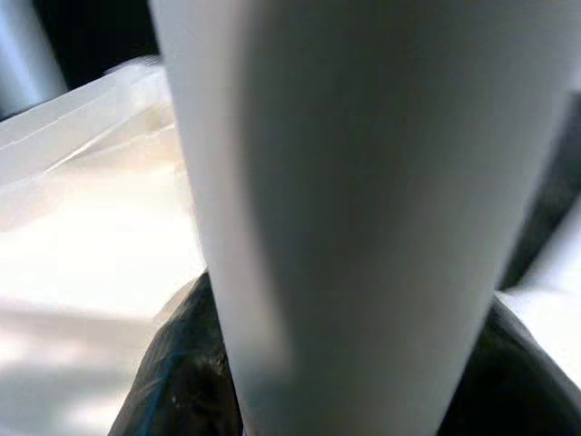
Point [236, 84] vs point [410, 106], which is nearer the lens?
Point [410, 106]
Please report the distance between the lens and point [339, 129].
1.7 in
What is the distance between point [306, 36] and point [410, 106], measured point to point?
0.6 in
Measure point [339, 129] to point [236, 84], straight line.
1.1 in
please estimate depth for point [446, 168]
1.8 in
